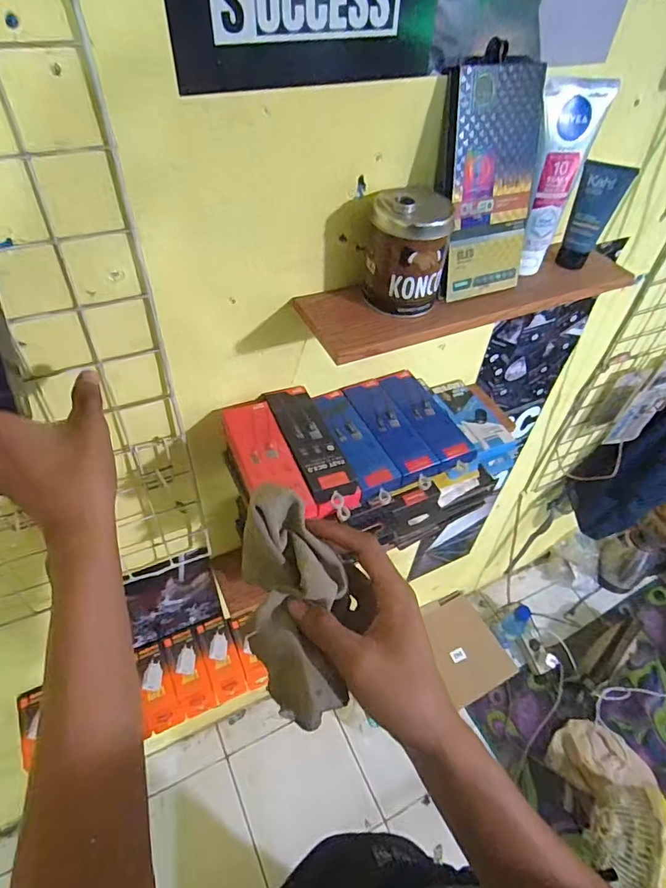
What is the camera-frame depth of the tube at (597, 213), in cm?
55.3
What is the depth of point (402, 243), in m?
0.440
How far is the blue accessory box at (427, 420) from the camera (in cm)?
61.0
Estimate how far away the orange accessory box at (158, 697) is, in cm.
81.5
